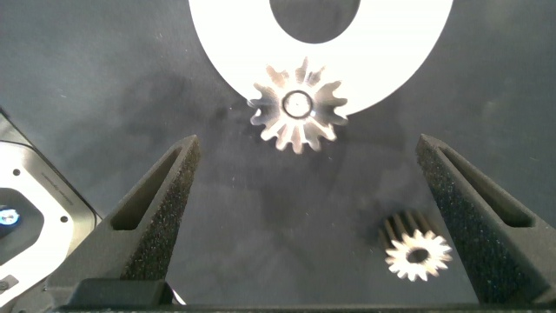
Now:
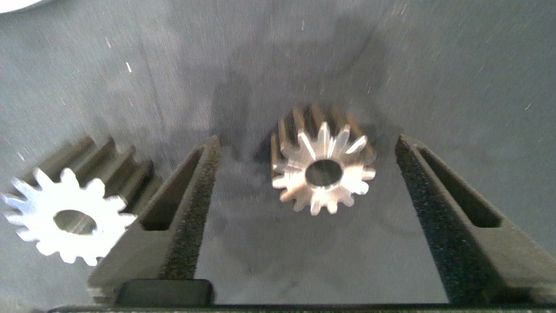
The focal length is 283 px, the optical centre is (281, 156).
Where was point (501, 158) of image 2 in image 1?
hidden
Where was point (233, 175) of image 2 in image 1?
[347, 233]
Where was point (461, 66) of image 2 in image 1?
hidden
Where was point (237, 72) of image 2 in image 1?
[385, 181]
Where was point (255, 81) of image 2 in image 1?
[392, 188]
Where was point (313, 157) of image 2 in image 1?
[417, 247]
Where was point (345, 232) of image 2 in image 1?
[394, 293]
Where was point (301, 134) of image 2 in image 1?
[417, 232]
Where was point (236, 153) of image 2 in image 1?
[357, 222]
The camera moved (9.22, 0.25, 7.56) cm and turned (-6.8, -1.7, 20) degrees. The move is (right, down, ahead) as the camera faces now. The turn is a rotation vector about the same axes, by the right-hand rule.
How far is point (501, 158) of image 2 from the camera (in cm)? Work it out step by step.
In image 1: hidden, so can't triangulate
Estimated depth: about 14.3 cm
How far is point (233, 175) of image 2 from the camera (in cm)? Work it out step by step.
In image 1: (347, 233)
Lens distortion: small
With the camera's turn undone = (347, 233) rotated by (6.8, 1.7, -20) degrees = (371, 171)
Parallax in x = 371 - 233 = 138 px
Pixels from centre = 371 - 281 = 90 px
Depth = (focal length * move right - pixels from centre * move ahead) / parallax = (283 * 9.22 - 90 * 7.56) / 138 = (2609.26 - 680.4) / 138 = 1928.86 / 138 = 14.0 cm
